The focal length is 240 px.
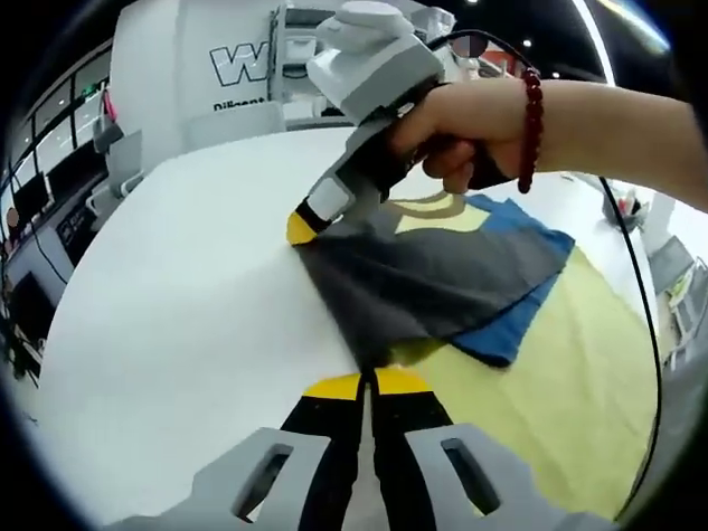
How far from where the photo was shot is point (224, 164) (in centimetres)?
45.9

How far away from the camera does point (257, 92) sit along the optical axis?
5.873ft

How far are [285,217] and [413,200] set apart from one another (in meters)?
0.167

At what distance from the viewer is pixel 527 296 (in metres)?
0.172

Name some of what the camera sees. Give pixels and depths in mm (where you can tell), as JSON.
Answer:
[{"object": "yellow-green template", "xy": [555, 411]}, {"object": "black cable", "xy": [644, 300]}, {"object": "garment", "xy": [443, 277], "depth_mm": 183}, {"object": "white table", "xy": [175, 311], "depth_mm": 149}]

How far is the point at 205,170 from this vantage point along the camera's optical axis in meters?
0.440

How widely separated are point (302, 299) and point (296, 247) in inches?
2.48

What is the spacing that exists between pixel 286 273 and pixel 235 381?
0.098 m

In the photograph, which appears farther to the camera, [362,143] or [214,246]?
[214,246]

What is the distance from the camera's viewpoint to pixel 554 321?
0.152 m

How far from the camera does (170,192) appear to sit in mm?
347

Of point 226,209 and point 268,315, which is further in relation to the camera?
point 226,209

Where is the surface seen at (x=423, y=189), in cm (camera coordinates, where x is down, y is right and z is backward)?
(-11.9, 10.8, -34.6)

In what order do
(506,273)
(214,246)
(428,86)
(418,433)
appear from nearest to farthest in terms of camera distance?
(418,433)
(428,86)
(506,273)
(214,246)

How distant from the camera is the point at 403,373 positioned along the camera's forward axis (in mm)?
104

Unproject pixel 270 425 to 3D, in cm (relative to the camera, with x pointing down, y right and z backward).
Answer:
(8.4, -4.5, -9.9)

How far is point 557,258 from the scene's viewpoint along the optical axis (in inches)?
8.57

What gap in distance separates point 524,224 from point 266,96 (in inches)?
101.32
